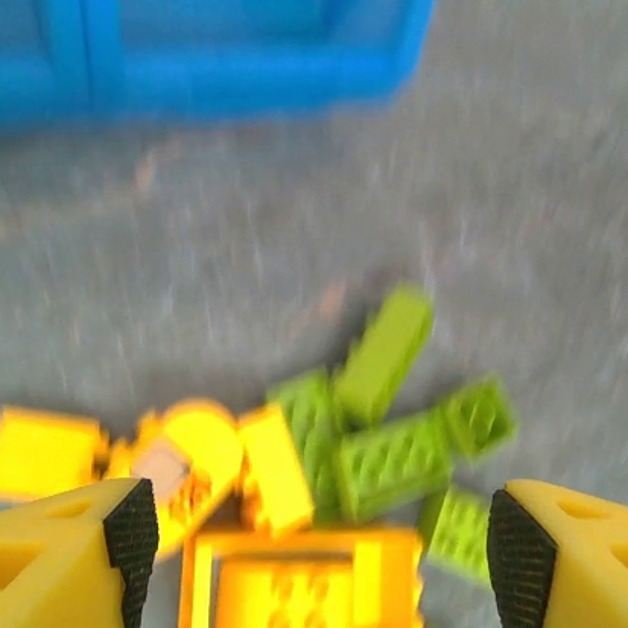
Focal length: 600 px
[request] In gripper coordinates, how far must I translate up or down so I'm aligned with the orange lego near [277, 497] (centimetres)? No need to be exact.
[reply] down: 11 centimeters
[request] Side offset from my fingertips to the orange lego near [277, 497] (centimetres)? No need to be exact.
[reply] left: 2 centimeters
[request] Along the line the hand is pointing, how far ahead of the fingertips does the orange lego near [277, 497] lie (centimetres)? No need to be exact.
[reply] 11 centimeters
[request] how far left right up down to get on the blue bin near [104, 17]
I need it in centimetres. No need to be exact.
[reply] left: 8 centimeters, then up: 7 centimeters
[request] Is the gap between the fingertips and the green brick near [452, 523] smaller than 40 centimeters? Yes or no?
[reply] yes
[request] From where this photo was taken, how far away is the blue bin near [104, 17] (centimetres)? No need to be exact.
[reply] 22 centimeters
